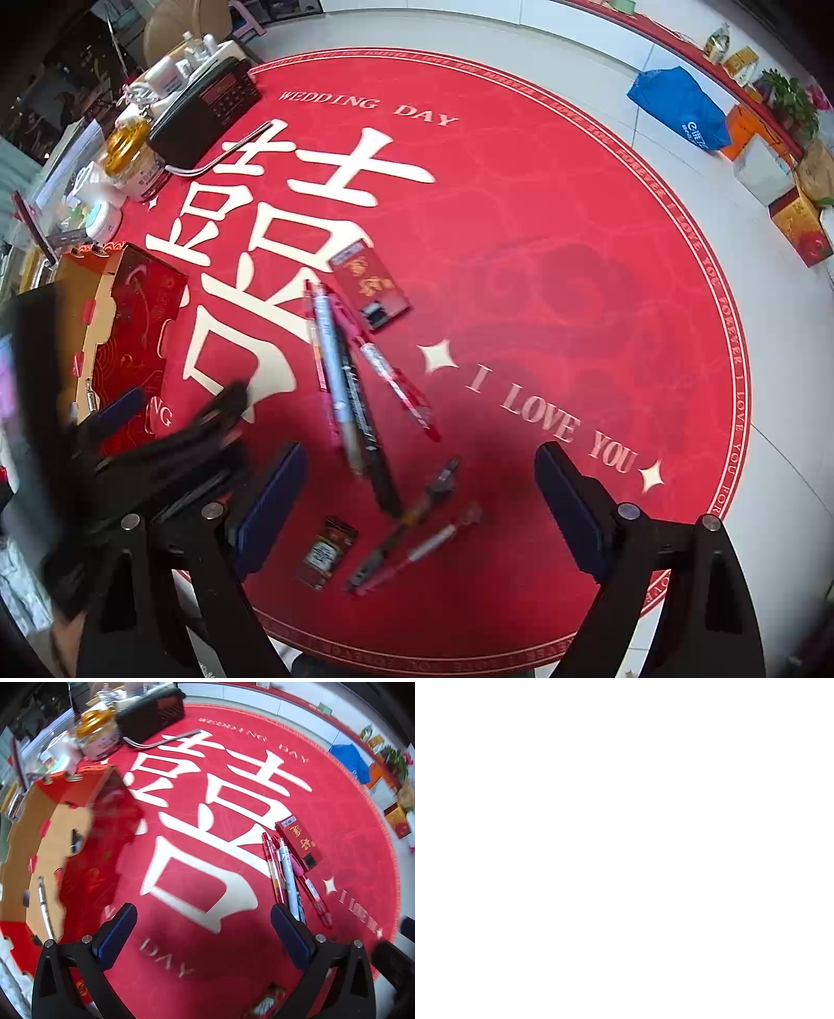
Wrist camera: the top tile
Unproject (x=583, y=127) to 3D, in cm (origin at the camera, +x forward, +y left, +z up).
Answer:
(24.2, -17.2, 24.0)

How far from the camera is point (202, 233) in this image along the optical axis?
26.5 cm

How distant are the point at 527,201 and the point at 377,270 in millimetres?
137

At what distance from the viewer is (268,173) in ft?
0.877

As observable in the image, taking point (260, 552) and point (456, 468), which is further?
point (456, 468)

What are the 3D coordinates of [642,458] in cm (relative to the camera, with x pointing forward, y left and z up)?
(19.4, -17.1, -7.8)

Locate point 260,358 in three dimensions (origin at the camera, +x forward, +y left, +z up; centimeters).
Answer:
(23.5, 12.8, -0.1)

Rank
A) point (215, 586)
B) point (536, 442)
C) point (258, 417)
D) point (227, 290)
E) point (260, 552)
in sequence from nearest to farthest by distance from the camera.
1. point (215, 586)
2. point (260, 552)
3. point (536, 442)
4. point (258, 417)
5. point (227, 290)

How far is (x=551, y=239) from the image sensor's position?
22.7 centimetres

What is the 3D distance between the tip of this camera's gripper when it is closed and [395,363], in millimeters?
101

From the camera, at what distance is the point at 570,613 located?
179mm

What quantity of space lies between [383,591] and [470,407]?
0.520ft

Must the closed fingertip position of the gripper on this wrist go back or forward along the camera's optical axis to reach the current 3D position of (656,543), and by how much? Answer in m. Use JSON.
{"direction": "back", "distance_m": 0.074}

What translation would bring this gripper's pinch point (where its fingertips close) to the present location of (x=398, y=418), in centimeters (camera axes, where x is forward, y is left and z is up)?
(8.8, 1.6, -0.6)

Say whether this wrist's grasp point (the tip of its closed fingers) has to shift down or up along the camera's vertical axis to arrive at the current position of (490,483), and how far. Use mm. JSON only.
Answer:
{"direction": "down", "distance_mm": 51}

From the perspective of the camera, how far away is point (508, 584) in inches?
7.49

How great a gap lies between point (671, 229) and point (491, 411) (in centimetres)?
24.6

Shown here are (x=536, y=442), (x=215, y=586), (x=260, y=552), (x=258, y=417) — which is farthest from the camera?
(x=258, y=417)

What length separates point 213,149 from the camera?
29.1 cm

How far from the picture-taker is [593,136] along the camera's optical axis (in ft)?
0.787

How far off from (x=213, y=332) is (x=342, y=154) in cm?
20.6

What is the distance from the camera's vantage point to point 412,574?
0.652ft

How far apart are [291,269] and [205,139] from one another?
10.71 inches

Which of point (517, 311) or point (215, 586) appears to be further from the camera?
point (517, 311)

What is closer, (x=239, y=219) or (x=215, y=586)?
(x=215, y=586)

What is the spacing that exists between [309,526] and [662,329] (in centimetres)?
32.0

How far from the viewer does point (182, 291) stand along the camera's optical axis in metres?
0.254
